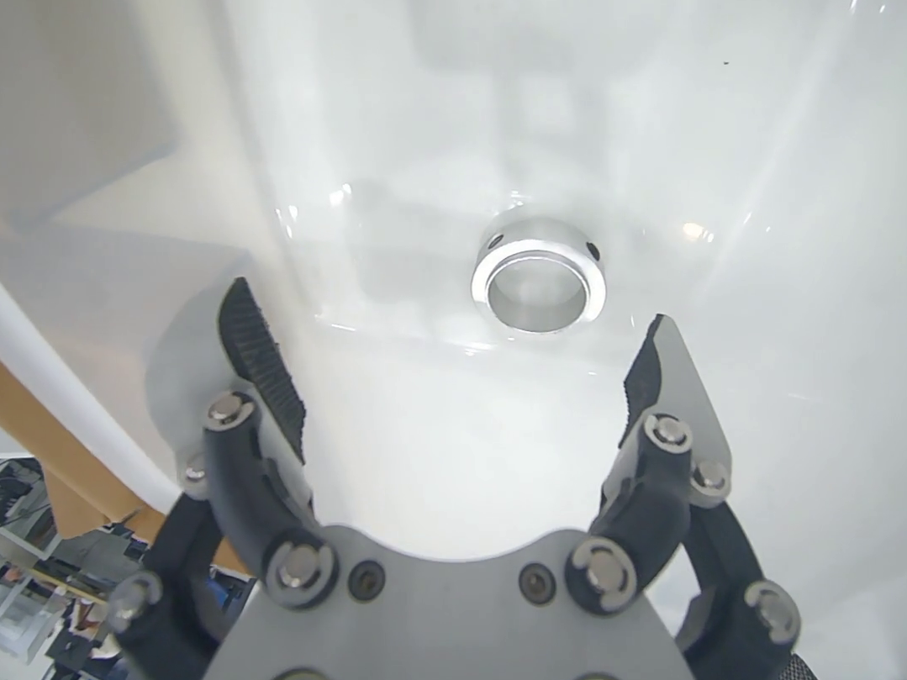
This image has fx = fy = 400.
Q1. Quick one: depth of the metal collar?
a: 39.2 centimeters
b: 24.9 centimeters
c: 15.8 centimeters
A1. c

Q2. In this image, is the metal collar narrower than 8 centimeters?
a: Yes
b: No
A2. a

